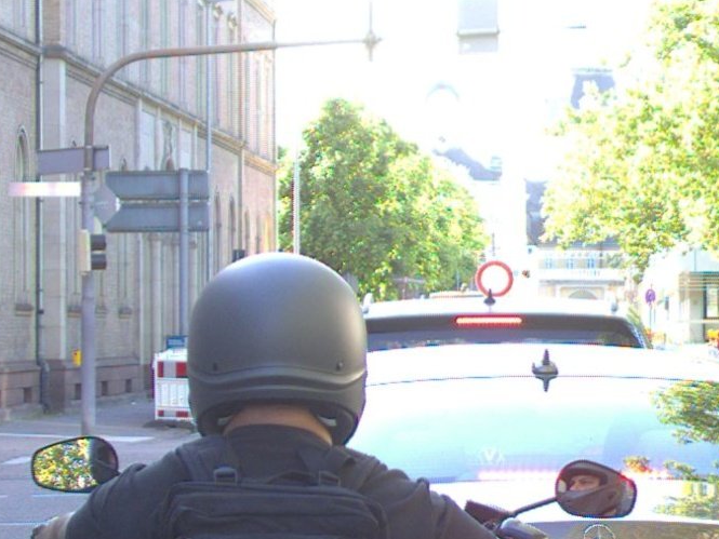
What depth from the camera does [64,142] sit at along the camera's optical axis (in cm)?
6058

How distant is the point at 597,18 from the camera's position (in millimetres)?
51678

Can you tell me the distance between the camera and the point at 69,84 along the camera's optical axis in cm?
6099

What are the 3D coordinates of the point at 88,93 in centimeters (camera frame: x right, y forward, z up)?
(-443, 6128, 287)

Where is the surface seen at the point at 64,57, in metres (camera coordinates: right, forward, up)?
(-4.73, 60.24, 3.37)

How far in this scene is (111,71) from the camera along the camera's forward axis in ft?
208

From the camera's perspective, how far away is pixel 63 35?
59.2 metres

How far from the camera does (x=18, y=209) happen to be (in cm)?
5710

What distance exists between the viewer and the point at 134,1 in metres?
67.1

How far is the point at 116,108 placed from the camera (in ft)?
211

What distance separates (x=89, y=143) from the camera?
61.3 m

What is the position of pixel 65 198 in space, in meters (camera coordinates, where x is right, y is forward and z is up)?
(-4.75, 60.56, 1.13)
